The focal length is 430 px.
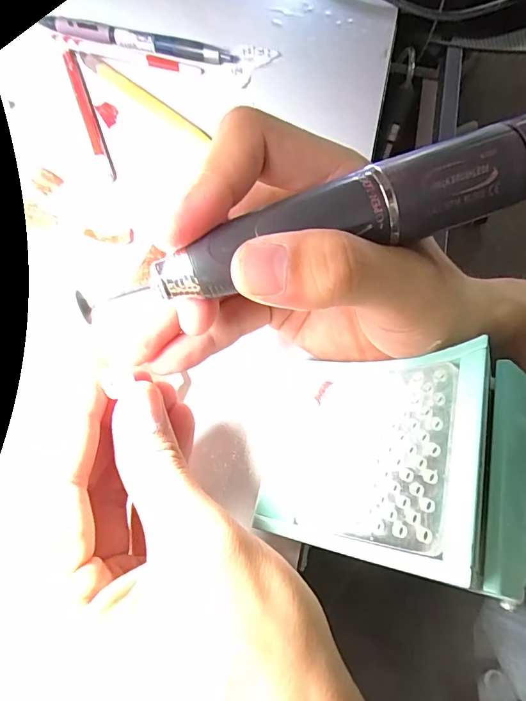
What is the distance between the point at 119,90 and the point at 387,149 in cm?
29.3

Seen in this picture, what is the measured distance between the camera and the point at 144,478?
0.141m

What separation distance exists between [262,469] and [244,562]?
68mm

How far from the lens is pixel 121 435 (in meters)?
0.146

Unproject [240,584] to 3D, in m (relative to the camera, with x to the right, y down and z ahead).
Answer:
(-0.006, 0.064, 0.118)

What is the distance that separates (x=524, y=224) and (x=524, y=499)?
1553 mm

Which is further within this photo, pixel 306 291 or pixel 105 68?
pixel 105 68

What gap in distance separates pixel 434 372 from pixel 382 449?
0.111ft

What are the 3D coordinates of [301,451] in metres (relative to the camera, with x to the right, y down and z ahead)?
(0.017, 0.045, 0.190)

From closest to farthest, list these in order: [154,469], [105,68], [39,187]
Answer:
[154,469]
[39,187]
[105,68]

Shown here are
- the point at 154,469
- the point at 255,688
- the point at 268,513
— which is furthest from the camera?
the point at 268,513

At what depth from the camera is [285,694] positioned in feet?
0.363

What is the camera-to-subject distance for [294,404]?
0.647ft

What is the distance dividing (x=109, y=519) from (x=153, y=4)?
1.577ft

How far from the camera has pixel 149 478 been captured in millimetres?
141

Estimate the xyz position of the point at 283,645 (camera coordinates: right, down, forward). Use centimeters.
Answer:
(0.5, 7.8, 11.5)

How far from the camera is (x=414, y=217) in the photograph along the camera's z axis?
5.23 inches

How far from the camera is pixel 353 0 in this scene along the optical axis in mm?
343

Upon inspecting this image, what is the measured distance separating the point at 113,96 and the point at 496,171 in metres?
0.261

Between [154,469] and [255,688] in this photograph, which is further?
[154,469]

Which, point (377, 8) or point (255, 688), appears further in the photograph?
point (377, 8)

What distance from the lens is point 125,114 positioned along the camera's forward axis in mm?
282

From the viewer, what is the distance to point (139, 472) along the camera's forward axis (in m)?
0.142
